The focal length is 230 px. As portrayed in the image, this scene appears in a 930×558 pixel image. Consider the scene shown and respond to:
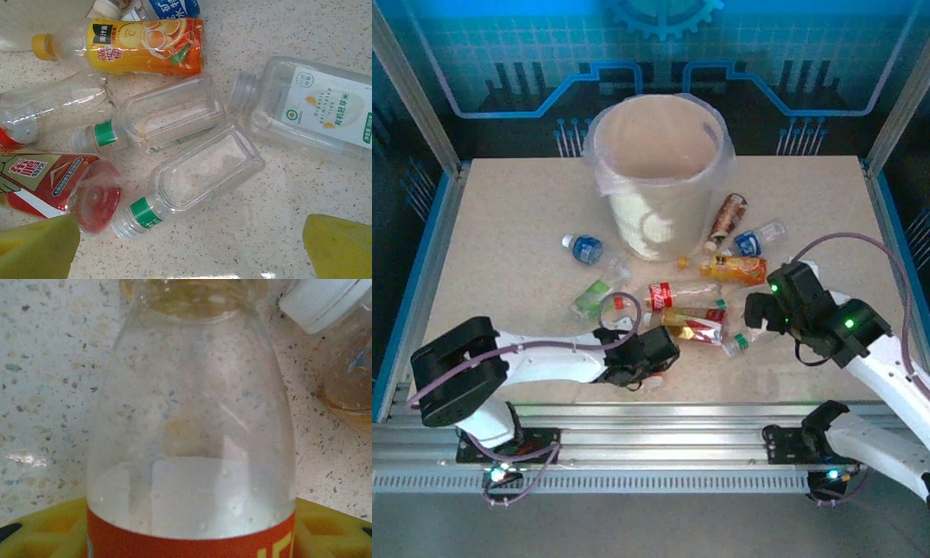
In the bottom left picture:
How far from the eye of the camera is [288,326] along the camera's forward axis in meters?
0.101

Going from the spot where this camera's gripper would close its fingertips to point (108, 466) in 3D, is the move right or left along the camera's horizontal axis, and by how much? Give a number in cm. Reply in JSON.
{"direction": "left", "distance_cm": 2.6}

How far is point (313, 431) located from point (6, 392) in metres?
0.133

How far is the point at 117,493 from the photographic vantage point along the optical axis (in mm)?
64

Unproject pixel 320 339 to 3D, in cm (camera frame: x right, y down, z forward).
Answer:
(6.4, -3.7, 10.7)

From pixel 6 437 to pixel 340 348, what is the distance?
0.477ft

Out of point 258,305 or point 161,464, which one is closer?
point 161,464

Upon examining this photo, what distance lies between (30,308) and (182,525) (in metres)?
0.082

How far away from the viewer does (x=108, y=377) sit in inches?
3.29

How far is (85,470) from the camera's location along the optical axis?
8.7 cm

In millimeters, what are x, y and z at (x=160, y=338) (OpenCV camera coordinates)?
(-10, -31, 88)

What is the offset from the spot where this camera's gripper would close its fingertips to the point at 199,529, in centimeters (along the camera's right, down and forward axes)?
(0.2, -0.7, -3.8)

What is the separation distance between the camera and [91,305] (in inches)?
3.08

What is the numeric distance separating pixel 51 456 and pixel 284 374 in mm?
104

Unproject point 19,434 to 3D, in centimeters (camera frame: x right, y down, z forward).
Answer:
(-5.8, 0.6, 7.8)

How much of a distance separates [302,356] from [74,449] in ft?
0.351

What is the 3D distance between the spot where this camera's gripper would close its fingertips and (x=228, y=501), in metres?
0.038

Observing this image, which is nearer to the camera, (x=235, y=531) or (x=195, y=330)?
(x=235, y=531)

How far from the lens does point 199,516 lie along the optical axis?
0.057 meters

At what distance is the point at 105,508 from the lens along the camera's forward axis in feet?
0.204

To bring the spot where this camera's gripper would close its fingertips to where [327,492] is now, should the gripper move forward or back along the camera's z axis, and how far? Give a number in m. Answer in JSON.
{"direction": "forward", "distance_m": 0.033}

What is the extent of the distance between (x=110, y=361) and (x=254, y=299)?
6.4cm

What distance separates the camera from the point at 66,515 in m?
0.069

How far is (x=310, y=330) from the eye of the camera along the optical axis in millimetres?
77
